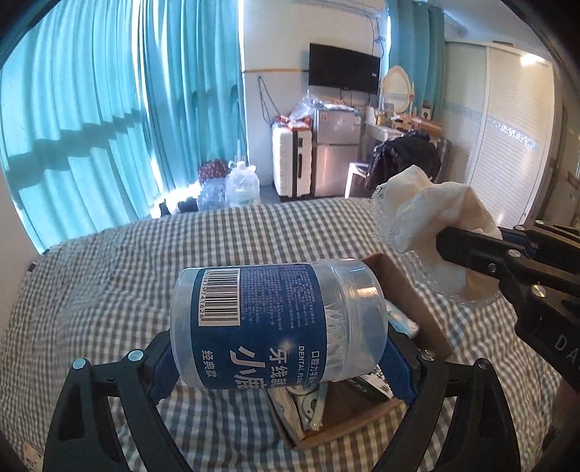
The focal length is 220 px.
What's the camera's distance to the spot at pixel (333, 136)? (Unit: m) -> About 1.65 meters.
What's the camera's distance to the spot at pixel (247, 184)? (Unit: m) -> About 1.53 meters.
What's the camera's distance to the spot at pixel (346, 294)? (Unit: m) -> About 0.08 meters.
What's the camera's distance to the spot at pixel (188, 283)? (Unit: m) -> About 0.08 meters.
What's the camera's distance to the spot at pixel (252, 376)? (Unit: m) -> About 0.07 meters.
